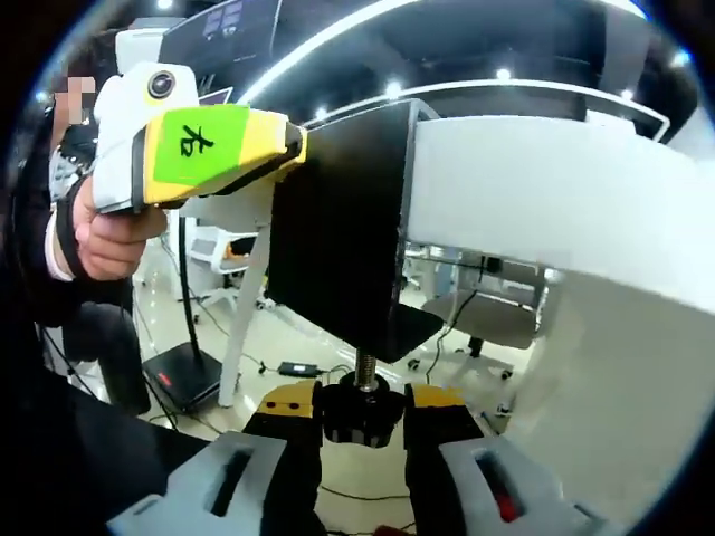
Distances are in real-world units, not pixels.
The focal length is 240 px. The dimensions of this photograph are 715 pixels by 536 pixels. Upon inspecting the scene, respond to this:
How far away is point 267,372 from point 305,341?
14.90 inches

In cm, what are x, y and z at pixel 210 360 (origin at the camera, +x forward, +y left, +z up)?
(85.4, 72.2, -42.1)

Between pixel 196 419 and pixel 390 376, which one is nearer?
pixel 196 419

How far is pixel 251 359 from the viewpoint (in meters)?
1.063

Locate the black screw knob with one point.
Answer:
(360, 407)

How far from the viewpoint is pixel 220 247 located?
1190 mm

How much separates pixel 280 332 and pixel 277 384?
0.529 meters

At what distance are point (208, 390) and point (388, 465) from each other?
0.712 metres

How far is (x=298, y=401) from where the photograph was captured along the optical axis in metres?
0.081

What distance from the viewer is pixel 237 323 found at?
65.5 cm

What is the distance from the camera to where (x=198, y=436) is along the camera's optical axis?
0.501m

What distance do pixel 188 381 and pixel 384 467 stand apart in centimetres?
81.0

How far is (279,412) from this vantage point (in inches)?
2.86

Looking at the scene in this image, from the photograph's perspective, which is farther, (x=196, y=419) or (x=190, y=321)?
(x=190, y=321)

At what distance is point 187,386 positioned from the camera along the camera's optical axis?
63.8cm

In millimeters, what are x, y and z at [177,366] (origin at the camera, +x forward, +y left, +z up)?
(721, 840, -434)

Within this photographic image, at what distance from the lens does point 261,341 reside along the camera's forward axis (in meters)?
1.258

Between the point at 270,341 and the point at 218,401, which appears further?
the point at 270,341
